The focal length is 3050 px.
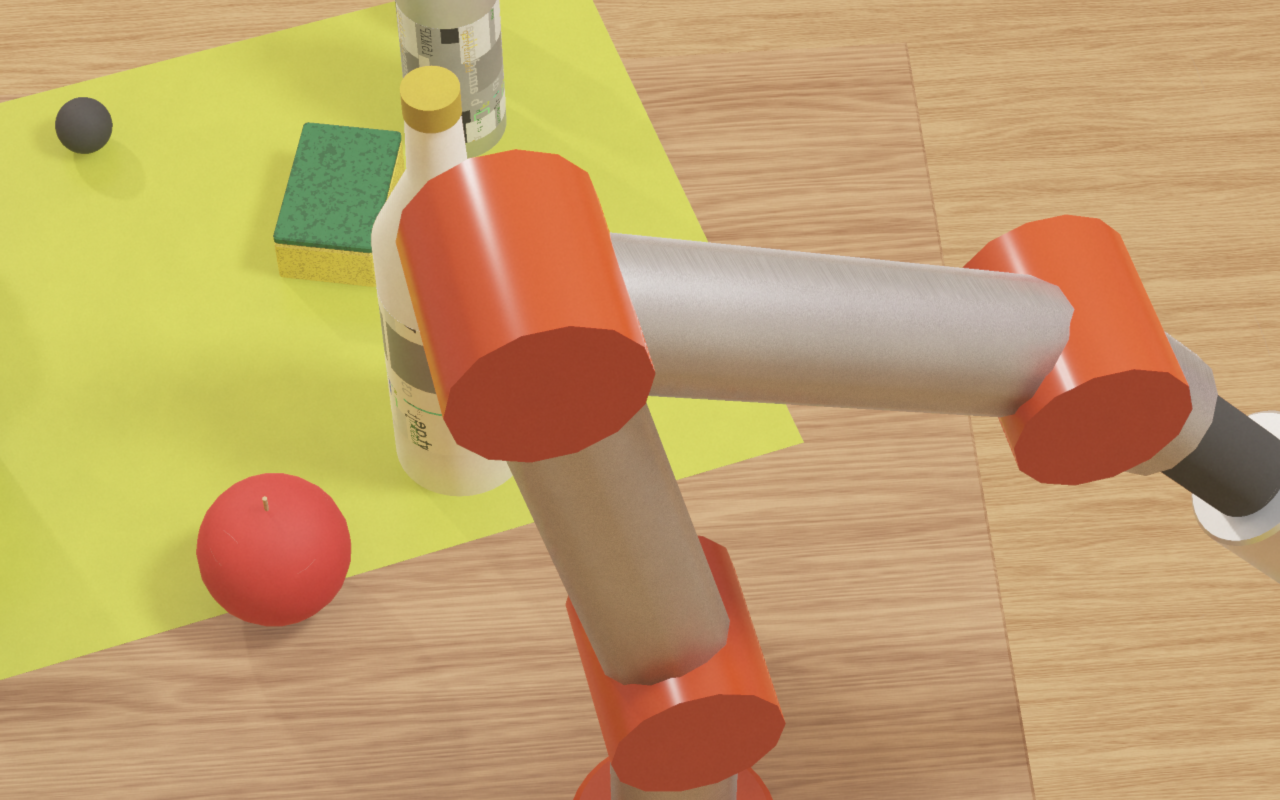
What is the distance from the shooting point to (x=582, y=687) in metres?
1.66

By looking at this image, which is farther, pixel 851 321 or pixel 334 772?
pixel 334 772

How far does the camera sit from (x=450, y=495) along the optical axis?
1.73 m

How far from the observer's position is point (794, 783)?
162.0 cm

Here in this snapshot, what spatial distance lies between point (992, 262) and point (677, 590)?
206 mm

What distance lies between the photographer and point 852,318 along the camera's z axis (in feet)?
4.12

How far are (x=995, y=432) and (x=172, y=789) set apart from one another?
1.39 meters

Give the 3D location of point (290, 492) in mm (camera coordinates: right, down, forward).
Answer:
(-188, 50, 1642)

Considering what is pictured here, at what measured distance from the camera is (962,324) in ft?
4.25

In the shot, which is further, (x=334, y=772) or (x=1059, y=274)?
(x=334, y=772)

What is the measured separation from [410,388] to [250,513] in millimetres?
111

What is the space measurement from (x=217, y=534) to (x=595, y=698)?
30.3cm

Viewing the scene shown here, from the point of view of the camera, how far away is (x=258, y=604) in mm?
1633

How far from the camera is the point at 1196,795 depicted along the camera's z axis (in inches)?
104.01

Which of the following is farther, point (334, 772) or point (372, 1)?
point (372, 1)

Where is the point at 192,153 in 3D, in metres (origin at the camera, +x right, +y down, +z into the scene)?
(-0.277, -0.153, 1.886)

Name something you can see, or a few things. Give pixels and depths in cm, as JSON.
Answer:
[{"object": "sponge", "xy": [336, 202], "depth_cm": 181.1}]

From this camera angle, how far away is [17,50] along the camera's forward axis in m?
3.17
